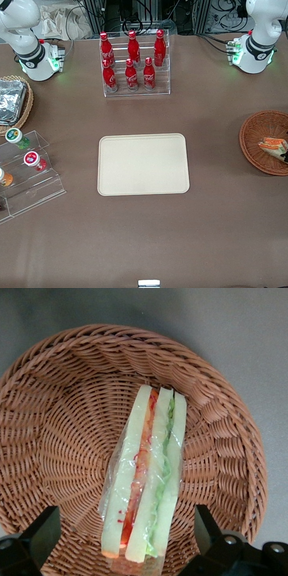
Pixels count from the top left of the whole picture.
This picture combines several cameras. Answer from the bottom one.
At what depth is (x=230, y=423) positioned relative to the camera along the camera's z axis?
0.197m

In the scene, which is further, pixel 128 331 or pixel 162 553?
pixel 128 331

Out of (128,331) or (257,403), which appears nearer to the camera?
(128,331)

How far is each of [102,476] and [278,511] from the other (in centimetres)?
20.2

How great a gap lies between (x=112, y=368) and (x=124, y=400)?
0.115 ft

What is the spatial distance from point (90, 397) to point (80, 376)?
0.92 inches

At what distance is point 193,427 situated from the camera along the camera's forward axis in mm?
237

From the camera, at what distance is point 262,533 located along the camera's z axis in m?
0.257

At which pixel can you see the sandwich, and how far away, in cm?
(145,480), 16.9 cm

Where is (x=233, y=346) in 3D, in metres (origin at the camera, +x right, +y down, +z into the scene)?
(0.088, -0.084, 0.224)

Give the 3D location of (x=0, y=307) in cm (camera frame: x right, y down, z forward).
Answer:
(-16.2, -14.1, 27.4)

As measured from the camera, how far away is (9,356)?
285 mm

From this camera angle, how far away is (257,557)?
3.90 inches

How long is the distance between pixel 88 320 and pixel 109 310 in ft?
0.079

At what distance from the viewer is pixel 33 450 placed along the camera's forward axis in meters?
0.289

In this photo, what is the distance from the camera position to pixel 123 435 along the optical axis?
0.215 m

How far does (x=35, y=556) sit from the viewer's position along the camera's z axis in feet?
0.391

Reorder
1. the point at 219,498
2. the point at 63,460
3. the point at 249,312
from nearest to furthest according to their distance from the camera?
the point at 249,312, the point at 219,498, the point at 63,460
